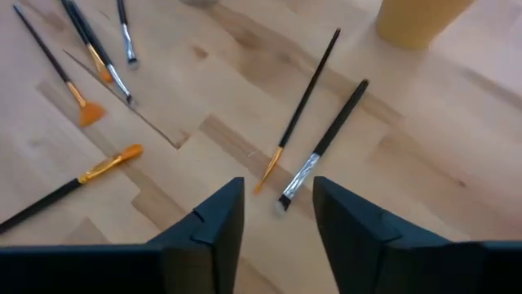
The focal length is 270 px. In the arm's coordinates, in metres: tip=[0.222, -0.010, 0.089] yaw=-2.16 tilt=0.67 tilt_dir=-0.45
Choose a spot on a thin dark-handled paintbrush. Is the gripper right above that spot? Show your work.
Thin dark-handled paintbrush: at (285, 200)
Where the gripper would land: (288, 208)
Offset right in the image ≈ -0.003 m
Offset up in the image ≈ 0.006 m
Image right, in the arm's axes = (cos(yaw), sin(yaw)) = (cos(-2.16), sin(-2.16)) = (-0.556, -0.831)
Image up, in the arm's axes = (-sin(yaw), cos(yaw)) = (0.831, -0.556)
Move = offset right · image right + offset up · image up = -0.003 · (-0.556, -0.831) + 0.006 · (0.831, -0.556) = (0.007, -0.001) m
Goal = tip + move = (0.222, -0.010) + (0.007, -0.001) = (0.229, -0.011) m
Distance to move = √(0.007² + (-0.001)²) = 0.007 m
Lined up (within 0.02 m)? 0.007 < 0.02, so yes
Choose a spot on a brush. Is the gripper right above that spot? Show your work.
Brush: at (127, 41)
Where the gripper would land: (288, 208)
Offset right in the image ≈ -0.153 m
Offset up in the image ≈ 0.161 m
Image right, in the arm's axes = (cos(yaw), sin(yaw)) = (cos(-2.16), sin(-2.16)) = (-0.556, -0.831)
Image up, in the arm's axes = (-sin(yaw), cos(yaw)) = (0.831, -0.556)
Move = offset right · image right + offset up · image up = -0.153 · (-0.556, -0.831) + 0.161 · (0.831, -0.556) = (0.219, 0.038) m
Goal = tip + move = (0.222, -0.010) + (0.219, 0.038) = (0.441, 0.028) m
Distance to move = √(0.219² + 0.038²) = 0.222 m
Lined up (within 0.02 m)? 0.222 ≥ 0.02, so no
